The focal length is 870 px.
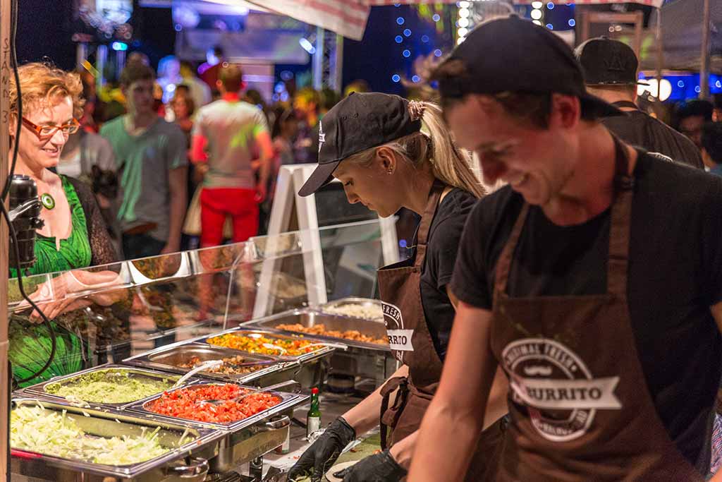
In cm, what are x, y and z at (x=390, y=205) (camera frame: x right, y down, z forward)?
(8, -10, 238)

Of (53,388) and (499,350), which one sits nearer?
(499,350)

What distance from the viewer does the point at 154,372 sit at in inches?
126

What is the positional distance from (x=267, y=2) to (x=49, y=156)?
1006mm

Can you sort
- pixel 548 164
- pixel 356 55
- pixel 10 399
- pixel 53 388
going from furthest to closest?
1. pixel 356 55
2. pixel 53 388
3. pixel 10 399
4. pixel 548 164

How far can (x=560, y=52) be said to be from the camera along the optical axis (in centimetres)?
132

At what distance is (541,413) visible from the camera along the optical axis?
1471mm

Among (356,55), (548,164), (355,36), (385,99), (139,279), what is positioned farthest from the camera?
(356,55)

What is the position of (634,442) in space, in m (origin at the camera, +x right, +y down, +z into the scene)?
(0.45, 0.33, 1.43)

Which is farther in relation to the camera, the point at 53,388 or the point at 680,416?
the point at 53,388

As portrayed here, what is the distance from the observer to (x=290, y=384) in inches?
128

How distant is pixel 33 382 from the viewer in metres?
2.99

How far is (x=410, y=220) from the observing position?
891cm

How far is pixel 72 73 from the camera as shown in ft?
11.4

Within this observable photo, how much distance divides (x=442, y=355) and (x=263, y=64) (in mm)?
17711

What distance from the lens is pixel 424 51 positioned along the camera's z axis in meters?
19.0

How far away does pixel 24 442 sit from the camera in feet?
7.96

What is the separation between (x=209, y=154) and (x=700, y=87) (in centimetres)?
418

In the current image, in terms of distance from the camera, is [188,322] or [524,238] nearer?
[524,238]

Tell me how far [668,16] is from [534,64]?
4.00 metres

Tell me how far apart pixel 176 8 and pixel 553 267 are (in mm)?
17861

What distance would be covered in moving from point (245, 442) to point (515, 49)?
5.60 ft

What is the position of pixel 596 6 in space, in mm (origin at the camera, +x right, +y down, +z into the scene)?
(2073, -2058, 7617)
